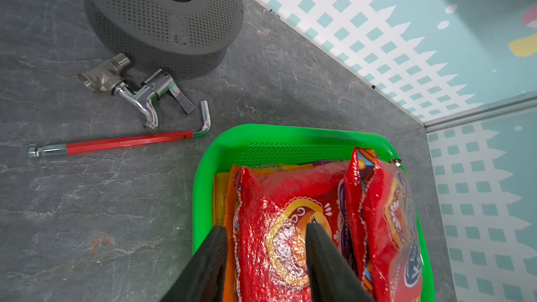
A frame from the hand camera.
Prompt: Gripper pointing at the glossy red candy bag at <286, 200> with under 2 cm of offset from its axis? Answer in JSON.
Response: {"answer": false}

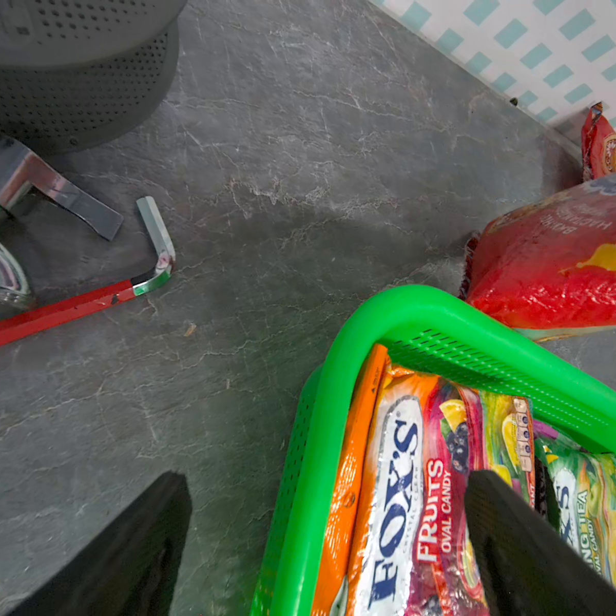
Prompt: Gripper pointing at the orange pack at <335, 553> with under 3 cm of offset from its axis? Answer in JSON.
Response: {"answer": false}

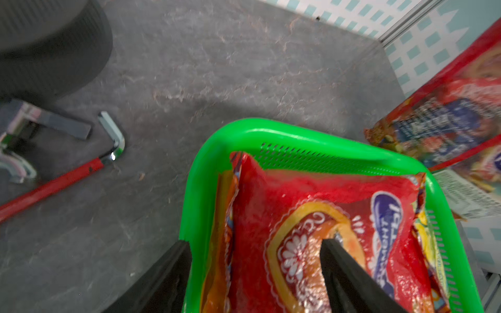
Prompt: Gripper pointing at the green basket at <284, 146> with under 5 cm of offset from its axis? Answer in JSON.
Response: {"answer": true}

